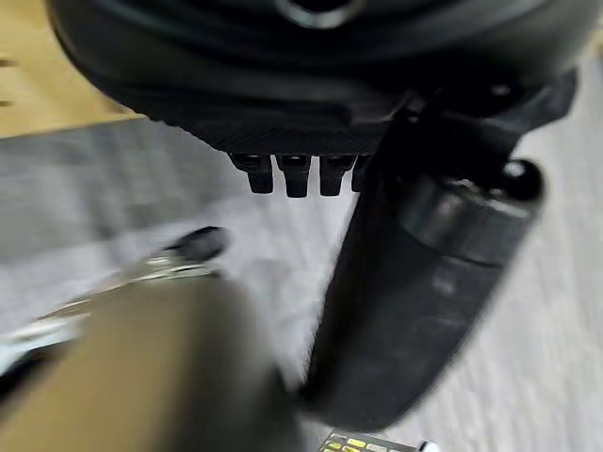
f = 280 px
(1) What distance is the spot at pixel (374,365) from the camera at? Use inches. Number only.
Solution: 2.7
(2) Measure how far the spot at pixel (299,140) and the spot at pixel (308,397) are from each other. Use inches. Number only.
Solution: 2.7
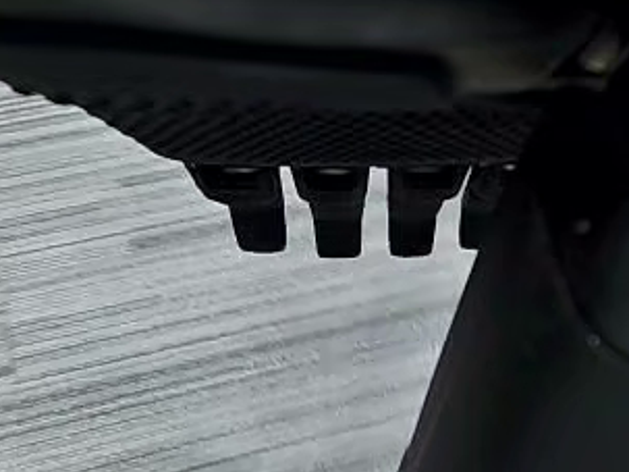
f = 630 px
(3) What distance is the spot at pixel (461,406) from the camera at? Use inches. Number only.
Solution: 2.3
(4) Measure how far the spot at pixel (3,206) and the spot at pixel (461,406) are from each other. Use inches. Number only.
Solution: 27.7
